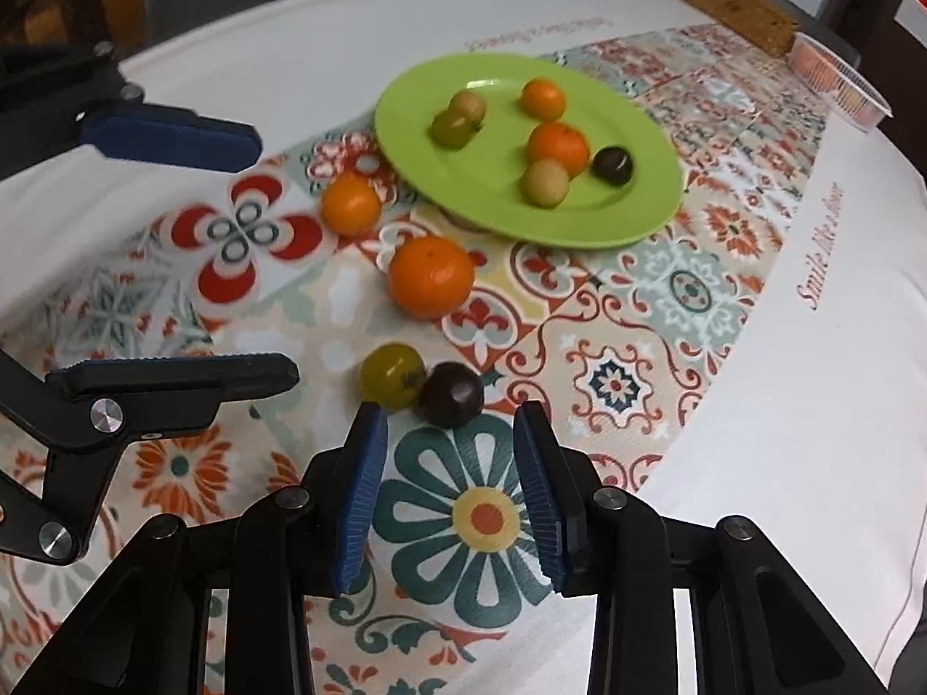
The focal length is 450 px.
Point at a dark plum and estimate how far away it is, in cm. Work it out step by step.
Pixel: (452, 391)
Endpoints: (439, 427), (466, 366)
Apparent span = sqrt((466 - 439)^2 + (427 - 366)^2) = 67 px
Physical span ≈ 2.8 cm
Distance from the camera = focal length * physical span / apparent span = 450 * 2.8 / 67 = 18.8 cm
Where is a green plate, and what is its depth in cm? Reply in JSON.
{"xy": [625, 221], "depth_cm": 25.0}
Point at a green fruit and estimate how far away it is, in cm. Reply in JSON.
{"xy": [392, 377], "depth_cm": 17.7}
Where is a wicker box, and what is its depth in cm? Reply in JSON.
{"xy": [738, 7], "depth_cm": 63.6}
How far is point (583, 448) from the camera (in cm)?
19.0
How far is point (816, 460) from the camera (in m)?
0.191
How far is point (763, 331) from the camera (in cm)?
24.0
